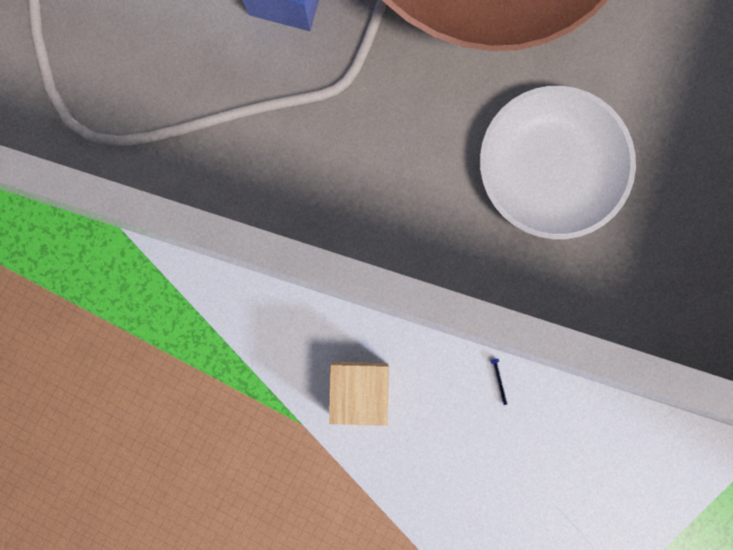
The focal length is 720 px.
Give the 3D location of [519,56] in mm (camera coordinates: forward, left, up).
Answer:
(427, -91, 130)

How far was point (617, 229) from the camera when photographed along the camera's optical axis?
1.378 feet

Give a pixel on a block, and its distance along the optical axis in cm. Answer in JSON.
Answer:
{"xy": [359, 393], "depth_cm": 38.7}

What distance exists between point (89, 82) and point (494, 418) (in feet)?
1.023

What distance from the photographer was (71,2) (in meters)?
0.431

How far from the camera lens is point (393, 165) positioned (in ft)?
1.389

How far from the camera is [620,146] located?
1.345 feet

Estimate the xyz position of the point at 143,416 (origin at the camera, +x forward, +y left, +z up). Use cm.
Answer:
(120.9, 37.7, -23.9)

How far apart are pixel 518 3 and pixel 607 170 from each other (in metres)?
0.111

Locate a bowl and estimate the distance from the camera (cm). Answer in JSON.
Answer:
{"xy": [558, 162], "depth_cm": 41.9}

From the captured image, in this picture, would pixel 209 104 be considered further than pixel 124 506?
No

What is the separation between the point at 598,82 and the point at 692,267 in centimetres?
12.2

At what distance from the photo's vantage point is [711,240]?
419 millimetres

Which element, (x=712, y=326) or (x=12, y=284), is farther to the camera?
(x=12, y=284)

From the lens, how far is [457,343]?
1.377 ft

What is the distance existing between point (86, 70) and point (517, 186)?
0.265 m

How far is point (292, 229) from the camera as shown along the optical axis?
421mm

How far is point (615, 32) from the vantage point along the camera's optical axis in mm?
427

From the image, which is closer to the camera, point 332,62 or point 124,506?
point 332,62

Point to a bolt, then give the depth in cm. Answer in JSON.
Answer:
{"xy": [499, 380], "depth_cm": 41.5}
